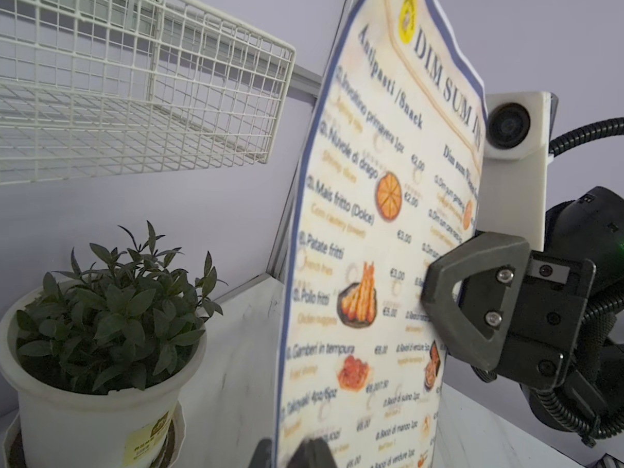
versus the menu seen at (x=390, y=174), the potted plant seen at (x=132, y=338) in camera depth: farther
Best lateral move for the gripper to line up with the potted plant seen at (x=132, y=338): left.
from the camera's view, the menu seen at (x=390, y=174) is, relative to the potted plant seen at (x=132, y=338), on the right.
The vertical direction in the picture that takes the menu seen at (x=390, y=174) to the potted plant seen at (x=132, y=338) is down.
